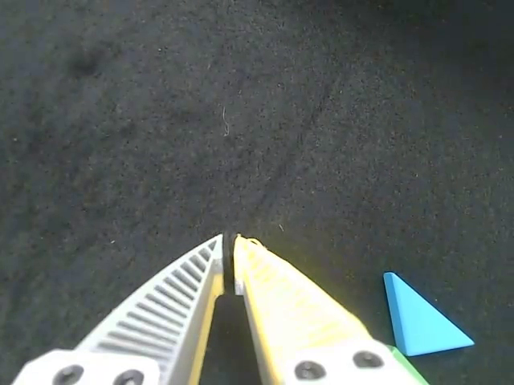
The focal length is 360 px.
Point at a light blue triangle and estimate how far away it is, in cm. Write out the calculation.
Location: (418, 322)
Edges: (396, 346), (432, 305)
Size in pixels = √((432 - 396)² + (346 - 305)²) = 55 px
Actual size ≈ 2.3 cm
Depth = focal length × actual size / size in pixels = 360 × 2.3 / 55 = 15.1 cm
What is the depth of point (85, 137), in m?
0.153
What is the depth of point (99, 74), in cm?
16.1
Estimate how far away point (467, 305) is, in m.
0.166
